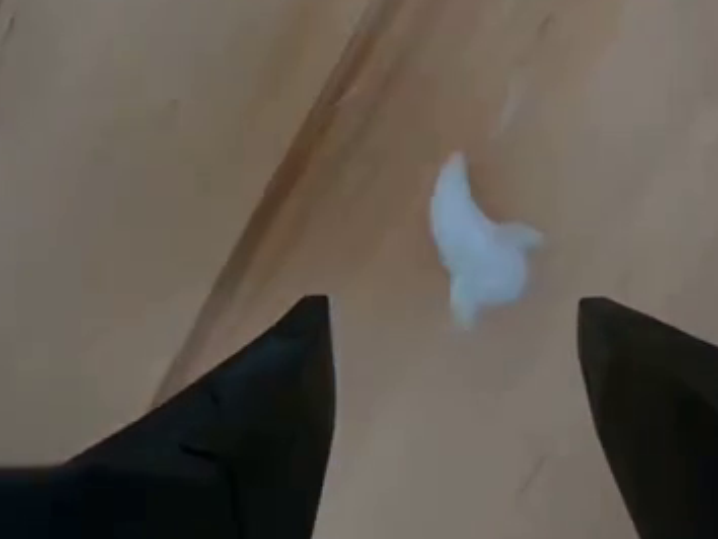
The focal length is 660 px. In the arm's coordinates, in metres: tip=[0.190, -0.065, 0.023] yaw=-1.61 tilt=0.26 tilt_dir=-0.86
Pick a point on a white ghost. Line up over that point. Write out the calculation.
White ghost: pixel (483, 246)
Where the gripper would land: (428, 272)
Offset right in the image ~ 0.012 m
Offset up in the image ~ 0.005 m
Image right, in the arm's axes = (cos(yaw), sin(yaw)) = (cos(-1.61), sin(-1.61)) = (-0.039, -0.999)
Image up, in the arm's axes = (-sin(yaw), cos(yaw)) = (0.999, -0.039)
Move = offset right * image right + offset up * image up = 0.012 * (-0.039, -0.999) + 0.005 * (0.999, -0.039) = (0.005, -0.012) m
Target = tip + move = (0.190, -0.065) + (0.005, -0.012) = (0.195, -0.077) m
Distance to move = sqrt(0.005**2 + (-0.012)**2) = 0.013 m
Lined up already (within 0.02 m)? 0.013 < 0.02, so yes
